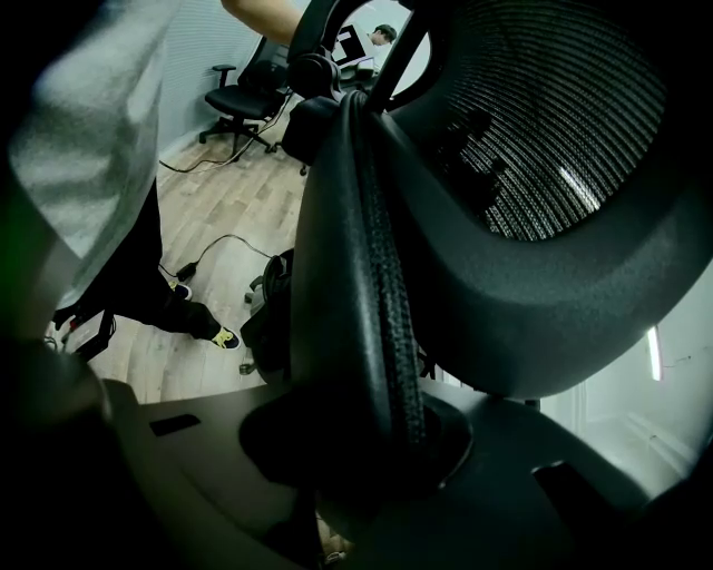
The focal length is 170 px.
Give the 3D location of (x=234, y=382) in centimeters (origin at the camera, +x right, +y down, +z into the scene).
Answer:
(-63.4, 50.6, 68.2)

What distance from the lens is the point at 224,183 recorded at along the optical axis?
93.8cm

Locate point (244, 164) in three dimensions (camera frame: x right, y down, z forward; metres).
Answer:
(-0.954, -1.017, 1.084)

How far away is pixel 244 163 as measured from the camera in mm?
1086

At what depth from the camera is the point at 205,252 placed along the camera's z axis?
776 mm

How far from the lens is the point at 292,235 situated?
1.204m

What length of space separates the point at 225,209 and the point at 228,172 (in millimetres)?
400

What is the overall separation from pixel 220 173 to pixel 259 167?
35.1cm

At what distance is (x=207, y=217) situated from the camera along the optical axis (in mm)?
818

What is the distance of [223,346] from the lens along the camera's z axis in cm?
70.4

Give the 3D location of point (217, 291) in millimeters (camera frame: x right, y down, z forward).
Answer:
(-773, 37, 776)

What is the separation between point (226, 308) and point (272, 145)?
163.2 cm

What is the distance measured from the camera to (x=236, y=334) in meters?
0.778

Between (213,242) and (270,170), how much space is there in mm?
873

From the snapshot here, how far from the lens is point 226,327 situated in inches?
29.91

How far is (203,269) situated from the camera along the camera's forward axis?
0.746 metres

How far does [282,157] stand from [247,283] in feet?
4.471
